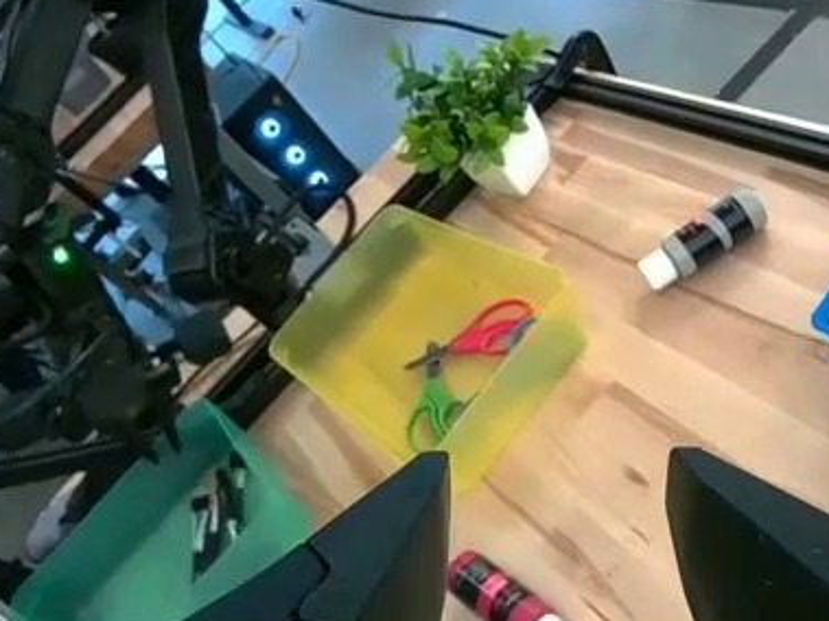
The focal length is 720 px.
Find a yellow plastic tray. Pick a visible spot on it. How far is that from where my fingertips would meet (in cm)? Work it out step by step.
Where the fingertips would meet: at (575, 488), depth ≈ 10.9 cm
Yellow plastic tray: at (414, 280), depth ≈ 71.5 cm
Ahead = object depth - fingertip depth = 71.5 - 10.9 = 60.6 cm
Right of the fingertips ≈ -10.2 cm
Down from the fingertips ≈ -10.5 cm
Distance = sqrt(ahead^2 + right^2 + down^2) = sqrt(60.6^2 + (-10.2)^2 + (-10.5)^2) = 62.3 cm
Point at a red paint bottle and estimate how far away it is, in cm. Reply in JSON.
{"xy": [506, 604], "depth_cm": 44.5}
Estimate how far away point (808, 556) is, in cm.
7.2
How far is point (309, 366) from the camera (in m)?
0.688
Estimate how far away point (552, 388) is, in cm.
55.9
